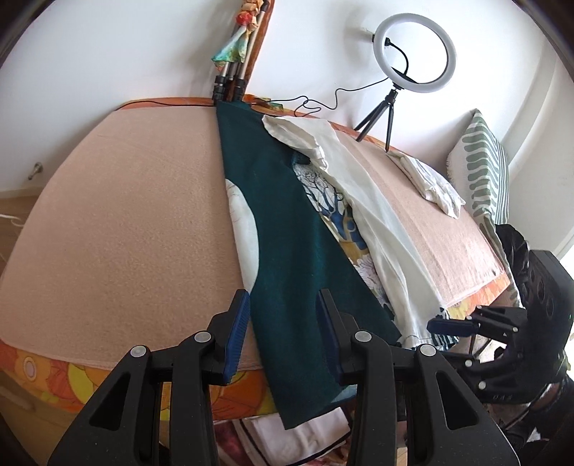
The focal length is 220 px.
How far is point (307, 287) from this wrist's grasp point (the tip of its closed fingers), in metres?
0.06

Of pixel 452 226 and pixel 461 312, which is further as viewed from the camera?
pixel 452 226

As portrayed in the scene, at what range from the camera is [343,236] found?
0.843ft

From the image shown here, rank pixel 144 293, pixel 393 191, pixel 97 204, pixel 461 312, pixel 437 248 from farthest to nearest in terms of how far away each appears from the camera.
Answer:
pixel 393 191 → pixel 437 248 → pixel 461 312 → pixel 97 204 → pixel 144 293

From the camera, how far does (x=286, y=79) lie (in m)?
0.49

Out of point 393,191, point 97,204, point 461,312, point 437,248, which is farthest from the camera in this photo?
point 393,191

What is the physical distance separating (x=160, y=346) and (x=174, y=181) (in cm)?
18.8

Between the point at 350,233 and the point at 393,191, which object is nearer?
the point at 350,233

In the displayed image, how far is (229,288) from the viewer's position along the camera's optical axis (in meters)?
0.18

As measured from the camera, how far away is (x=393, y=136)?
681 millimetres

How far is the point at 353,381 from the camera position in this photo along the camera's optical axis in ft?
0.20

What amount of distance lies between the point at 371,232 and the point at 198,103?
47.8cm

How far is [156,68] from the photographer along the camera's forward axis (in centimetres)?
37.1

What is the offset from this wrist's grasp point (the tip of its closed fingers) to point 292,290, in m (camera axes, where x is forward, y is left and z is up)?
(0.054, -0.009, -0.010)

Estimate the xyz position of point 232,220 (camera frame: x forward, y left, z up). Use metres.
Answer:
(0.222, 0.050, 0.017)

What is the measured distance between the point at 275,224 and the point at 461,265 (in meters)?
0.39

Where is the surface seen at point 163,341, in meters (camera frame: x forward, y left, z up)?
(0.131, 0.086, -0.075)

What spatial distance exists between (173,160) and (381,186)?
0.37 m

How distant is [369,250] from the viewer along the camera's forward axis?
0.25 metres

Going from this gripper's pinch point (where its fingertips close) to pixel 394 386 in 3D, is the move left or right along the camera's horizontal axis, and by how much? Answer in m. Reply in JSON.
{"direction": "right", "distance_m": 0.033}

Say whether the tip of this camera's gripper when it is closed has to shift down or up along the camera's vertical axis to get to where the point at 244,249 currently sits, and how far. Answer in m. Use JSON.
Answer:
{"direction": "up", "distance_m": 0.024}

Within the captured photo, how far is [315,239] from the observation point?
0.751 feet

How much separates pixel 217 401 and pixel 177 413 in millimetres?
99

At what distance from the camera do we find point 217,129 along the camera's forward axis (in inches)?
14.03

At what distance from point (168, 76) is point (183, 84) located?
0.05m

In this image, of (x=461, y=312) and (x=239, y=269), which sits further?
(x=461, y=312)

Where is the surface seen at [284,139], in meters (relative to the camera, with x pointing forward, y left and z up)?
(0.369, -0.005, 0.176)
